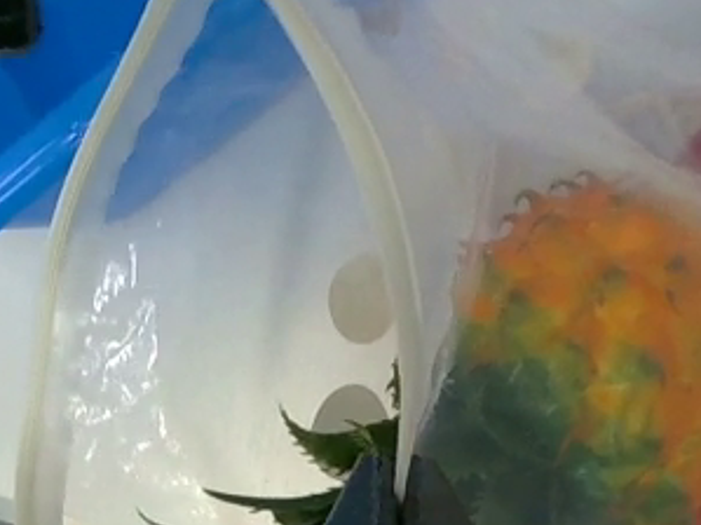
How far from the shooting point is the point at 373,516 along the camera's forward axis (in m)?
0.110

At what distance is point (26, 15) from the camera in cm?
12.4

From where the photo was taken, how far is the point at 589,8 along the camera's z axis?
0.359 m

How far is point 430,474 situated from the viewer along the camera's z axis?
0.420 ft

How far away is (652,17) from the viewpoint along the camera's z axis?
35.4 cm

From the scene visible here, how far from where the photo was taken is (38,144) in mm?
284

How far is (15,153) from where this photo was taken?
0.286 m
